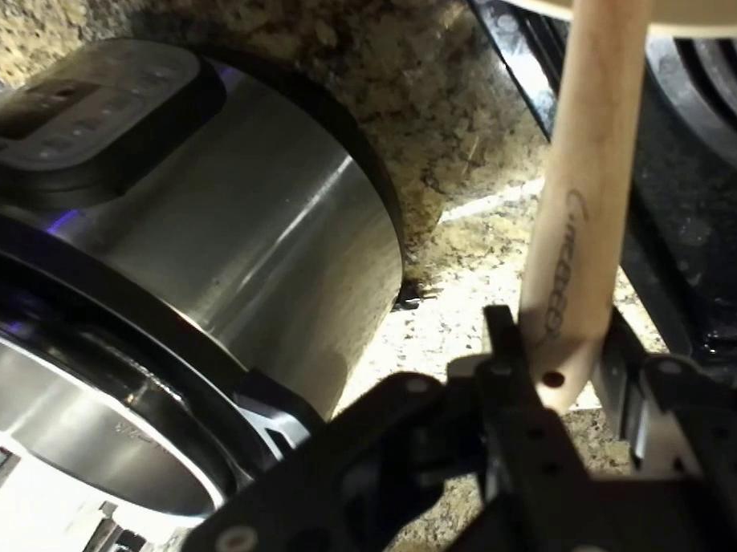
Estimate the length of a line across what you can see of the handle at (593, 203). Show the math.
Real span ≈ 2.1 cm
Edge pixels: (541, 195), (626, 209)
Span in the image = sqrt((626 - 541)^2 + (209 - 195)^2) = 86 px
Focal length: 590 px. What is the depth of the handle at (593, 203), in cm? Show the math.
Depth = focal length * real span / span in the image = 590 * 2.1 / 86 = 14.4 cm
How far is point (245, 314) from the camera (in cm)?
26.2
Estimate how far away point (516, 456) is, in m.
0.092
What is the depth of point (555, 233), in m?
0.147
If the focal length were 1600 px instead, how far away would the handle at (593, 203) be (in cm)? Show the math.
Depth = focal length * real span / span in the image = 1600 * 2.1 / 86 = 39.1 cm
